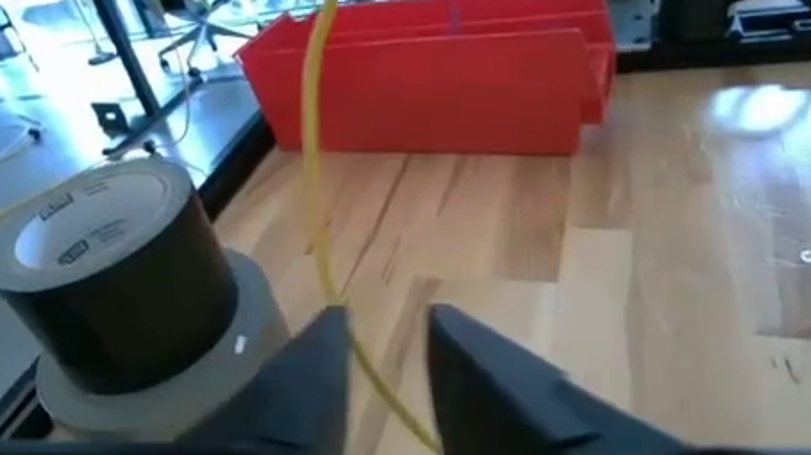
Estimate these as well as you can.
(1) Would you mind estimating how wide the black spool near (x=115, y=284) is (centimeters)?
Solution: Maybe 9.7 centimeters.
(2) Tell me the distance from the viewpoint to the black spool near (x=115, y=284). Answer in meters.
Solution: About 0.252 meters from the camera.
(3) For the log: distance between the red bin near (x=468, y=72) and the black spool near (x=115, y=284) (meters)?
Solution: It's about 0.302 meters.
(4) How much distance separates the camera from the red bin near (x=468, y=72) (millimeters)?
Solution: Close to 428 millimeters.
